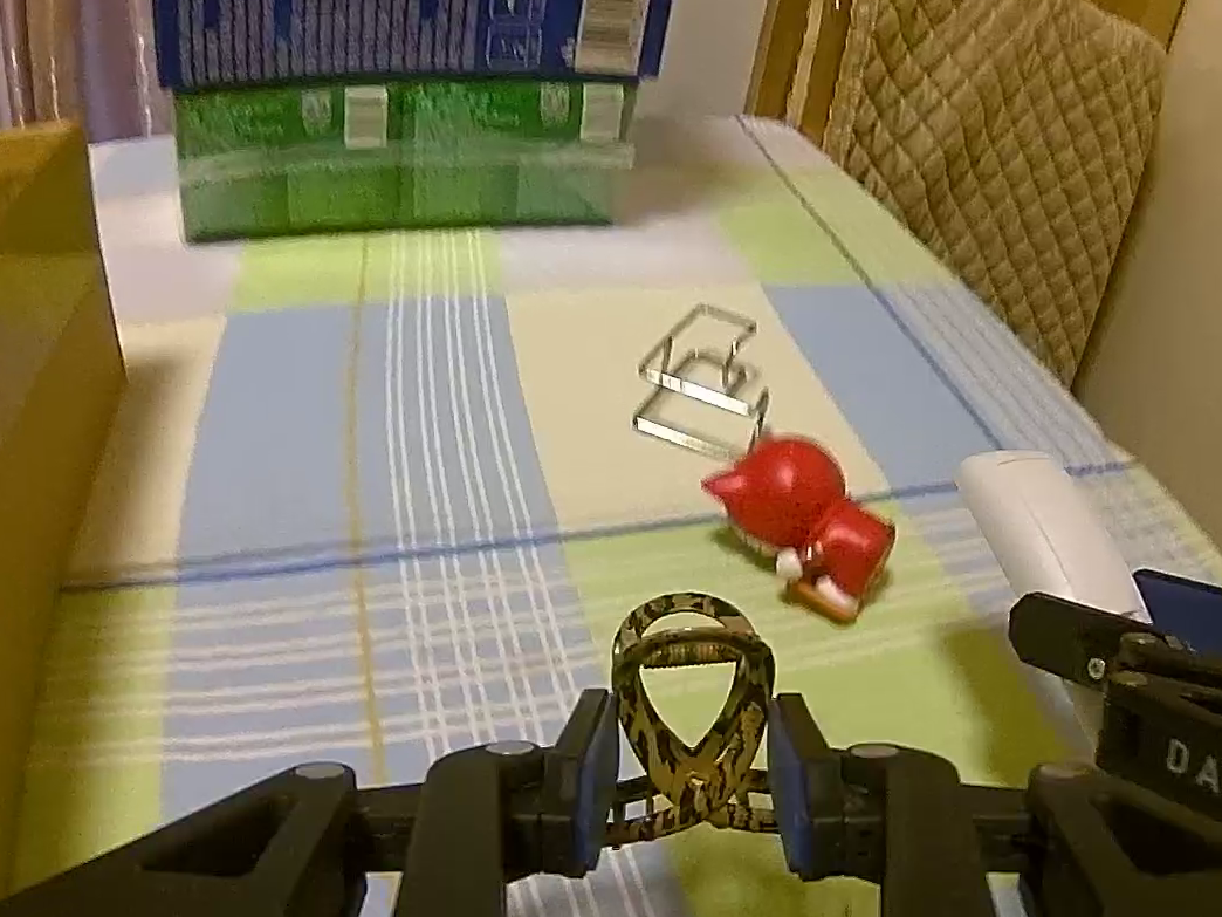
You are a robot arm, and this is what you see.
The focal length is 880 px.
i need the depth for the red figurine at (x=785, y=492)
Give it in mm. 311 millimetres
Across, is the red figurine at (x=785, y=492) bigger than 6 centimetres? no
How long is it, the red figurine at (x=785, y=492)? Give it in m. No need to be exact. 0.07 metres
